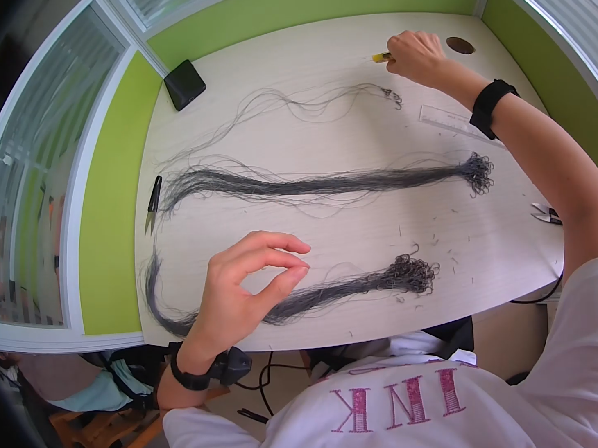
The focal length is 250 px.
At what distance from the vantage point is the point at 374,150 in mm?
323

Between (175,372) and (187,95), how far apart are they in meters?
0.491

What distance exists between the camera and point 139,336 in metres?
0.352

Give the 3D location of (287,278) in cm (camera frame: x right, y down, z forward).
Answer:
(-1.0, 4.5, 20.6)

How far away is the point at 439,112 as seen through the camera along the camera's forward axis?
308 mm

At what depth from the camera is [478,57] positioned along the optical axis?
0.309 m

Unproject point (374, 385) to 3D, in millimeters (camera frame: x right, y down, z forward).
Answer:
(71, 171, 216)

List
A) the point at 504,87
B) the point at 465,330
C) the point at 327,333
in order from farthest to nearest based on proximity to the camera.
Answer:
the point at 465,330
the point at 327,333
the point at 504,87

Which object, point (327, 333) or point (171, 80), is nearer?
point (327, 333)

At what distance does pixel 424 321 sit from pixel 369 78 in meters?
0.372

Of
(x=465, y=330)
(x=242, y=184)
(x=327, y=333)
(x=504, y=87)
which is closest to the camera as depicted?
(x=504, y=87)

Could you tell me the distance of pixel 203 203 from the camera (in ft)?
1.217

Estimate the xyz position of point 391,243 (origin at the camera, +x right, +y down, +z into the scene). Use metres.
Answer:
(0.111, 0.025, 0.290)

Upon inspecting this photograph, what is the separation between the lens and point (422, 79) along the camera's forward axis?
24.1 centimetres

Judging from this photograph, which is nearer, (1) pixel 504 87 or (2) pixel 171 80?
(1) pixel 504 87

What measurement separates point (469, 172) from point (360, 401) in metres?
0.313

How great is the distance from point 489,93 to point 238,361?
16.04 inches

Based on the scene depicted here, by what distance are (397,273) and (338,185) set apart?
13.5 cm

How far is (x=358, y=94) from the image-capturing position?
0.347 m

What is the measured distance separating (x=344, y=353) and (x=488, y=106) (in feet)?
1.393

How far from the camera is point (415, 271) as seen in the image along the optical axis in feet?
0.889

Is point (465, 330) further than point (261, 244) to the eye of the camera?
Yes

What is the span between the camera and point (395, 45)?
0.803ft
